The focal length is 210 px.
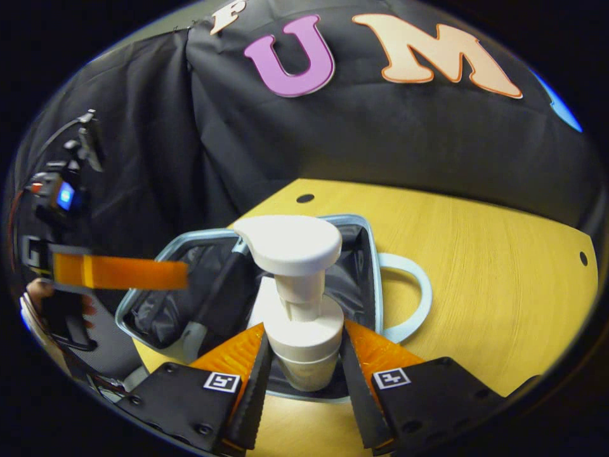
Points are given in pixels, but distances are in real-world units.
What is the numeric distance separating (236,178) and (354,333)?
884mm

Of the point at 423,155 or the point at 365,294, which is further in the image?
the point at 423,155

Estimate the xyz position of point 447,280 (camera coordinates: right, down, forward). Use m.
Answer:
(0.240, 0.097, 0.270)

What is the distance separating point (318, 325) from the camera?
9.8cm

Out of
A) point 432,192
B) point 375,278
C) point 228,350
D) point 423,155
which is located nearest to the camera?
point 228,350

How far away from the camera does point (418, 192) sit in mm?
505

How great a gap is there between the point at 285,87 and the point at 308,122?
0.498 ft

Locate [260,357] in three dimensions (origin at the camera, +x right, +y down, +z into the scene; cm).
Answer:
(-2.4, 7.9, 8.8)

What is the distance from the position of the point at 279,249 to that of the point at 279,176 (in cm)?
71.7

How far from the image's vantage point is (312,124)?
52.3 cm

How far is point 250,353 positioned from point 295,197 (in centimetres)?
58.5

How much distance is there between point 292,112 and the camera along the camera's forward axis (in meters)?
0.522

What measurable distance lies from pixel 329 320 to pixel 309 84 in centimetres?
59.7

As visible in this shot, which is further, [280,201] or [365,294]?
[280,201]

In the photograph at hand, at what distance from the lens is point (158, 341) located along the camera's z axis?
189mm

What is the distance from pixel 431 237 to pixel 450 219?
94 mm

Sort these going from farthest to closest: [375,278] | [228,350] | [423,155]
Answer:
[423,155] > [375,278] > [228,350]

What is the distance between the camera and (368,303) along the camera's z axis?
0.806 ft

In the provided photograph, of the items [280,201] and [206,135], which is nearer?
[280,201]

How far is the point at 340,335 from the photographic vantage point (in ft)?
0.337

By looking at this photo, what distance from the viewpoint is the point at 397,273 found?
31.7cm

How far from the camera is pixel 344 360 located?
0.093 meters

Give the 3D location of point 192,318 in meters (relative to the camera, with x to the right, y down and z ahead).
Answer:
(-0.151, 0.135, 0.219)
